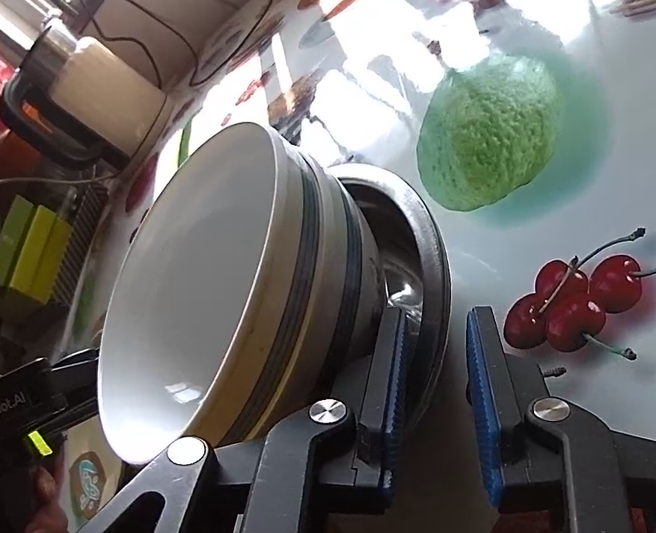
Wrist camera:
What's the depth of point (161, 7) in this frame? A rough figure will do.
The camera is 66cm from point (161, 7).
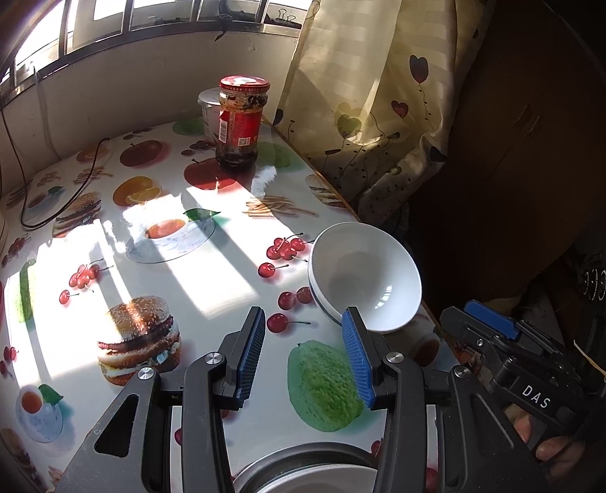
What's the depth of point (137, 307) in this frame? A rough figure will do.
The camera is 18cm from point (137, 307).
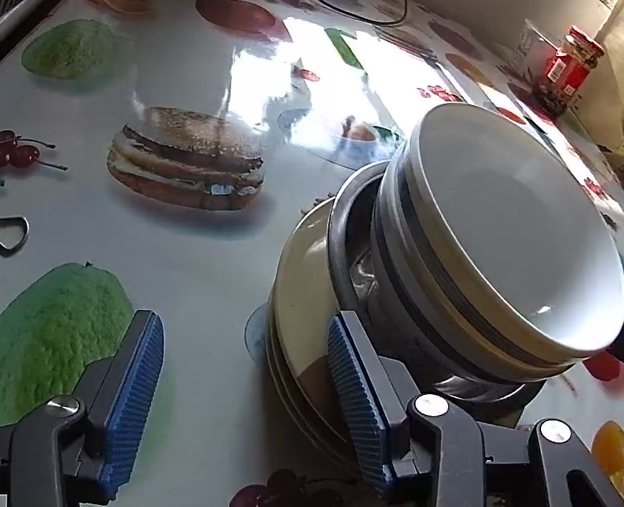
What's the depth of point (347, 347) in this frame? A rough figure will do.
The camera is 11cm from point (347, 347).
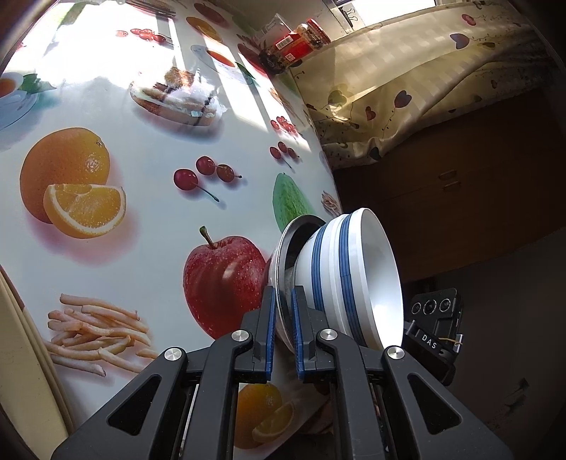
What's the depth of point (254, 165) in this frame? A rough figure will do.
The camera is 22cm from point (254, 165).
